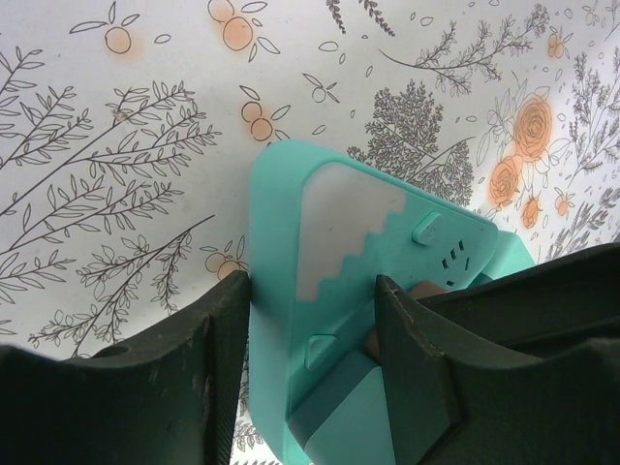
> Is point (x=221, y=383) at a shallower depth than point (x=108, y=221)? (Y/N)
Y
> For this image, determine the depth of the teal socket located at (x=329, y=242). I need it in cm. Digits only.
12.7
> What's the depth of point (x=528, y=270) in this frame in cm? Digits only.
12.8
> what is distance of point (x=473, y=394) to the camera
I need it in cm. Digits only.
5.5
